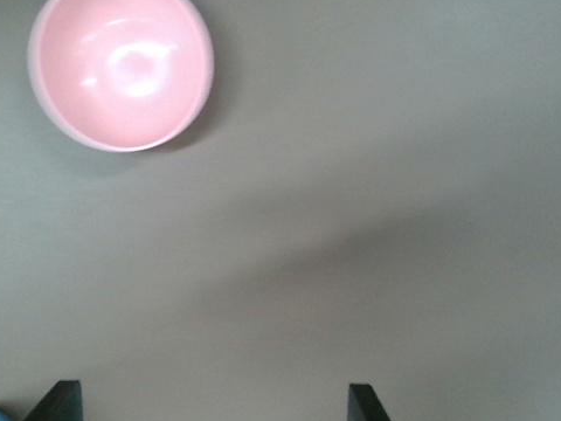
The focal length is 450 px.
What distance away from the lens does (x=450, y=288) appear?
0.462 metres

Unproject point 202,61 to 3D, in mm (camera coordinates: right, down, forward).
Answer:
(-62, -117, 358)

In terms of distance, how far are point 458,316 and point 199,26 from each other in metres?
0.368

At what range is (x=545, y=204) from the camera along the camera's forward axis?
465 millimetres

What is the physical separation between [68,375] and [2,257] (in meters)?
0.130

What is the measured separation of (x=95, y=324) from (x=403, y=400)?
32.3cm

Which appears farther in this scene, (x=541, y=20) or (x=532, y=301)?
(x=532, y=301)

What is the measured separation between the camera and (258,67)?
0.412 metres

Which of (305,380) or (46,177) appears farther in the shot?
(305,380)

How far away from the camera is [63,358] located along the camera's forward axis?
0.419 meters

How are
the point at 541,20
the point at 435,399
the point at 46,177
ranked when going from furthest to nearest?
the point at 435,399 → the point at 541,20 → the point at 46,177

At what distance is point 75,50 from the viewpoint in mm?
367

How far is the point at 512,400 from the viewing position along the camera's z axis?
48.7cm

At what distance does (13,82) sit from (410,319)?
0.435 m

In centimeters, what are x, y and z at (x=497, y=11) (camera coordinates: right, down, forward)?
(19.9, -18.3, 43.6)

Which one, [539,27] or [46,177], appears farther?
[539,27]

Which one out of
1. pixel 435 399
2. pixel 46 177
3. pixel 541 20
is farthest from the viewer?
pixel 435 399

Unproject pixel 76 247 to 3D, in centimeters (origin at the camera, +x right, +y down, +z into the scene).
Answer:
(-19.1, 3.4, 40.9)

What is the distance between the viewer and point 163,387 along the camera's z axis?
43.5 cm

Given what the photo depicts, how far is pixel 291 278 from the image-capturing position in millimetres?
439

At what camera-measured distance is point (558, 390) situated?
49.3cm

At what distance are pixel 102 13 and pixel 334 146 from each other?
0.231 meters

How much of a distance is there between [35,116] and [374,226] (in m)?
0.329
